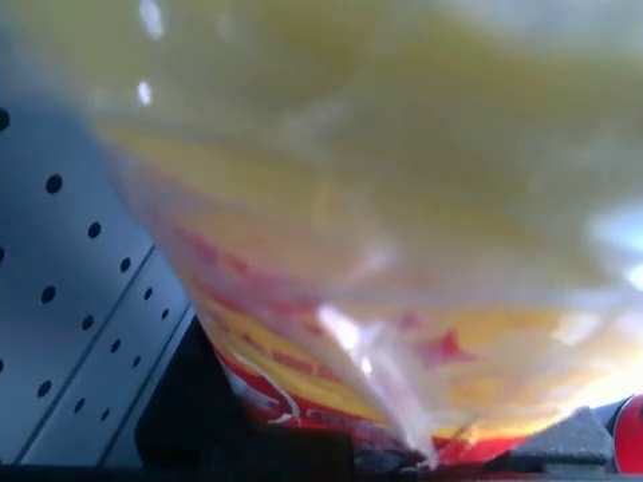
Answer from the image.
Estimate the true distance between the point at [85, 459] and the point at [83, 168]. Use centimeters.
Somewhere around 11.6 centimeters.
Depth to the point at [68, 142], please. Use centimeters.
The depth is 12.2 centimeters.
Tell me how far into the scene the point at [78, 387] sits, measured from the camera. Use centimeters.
15.6 centimeters from the camera.
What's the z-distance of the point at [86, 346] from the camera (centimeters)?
Its depth is about 15.5 centimeters.
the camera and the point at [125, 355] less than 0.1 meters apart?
No
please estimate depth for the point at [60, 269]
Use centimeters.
Somewhere near 13.6 centimeters.
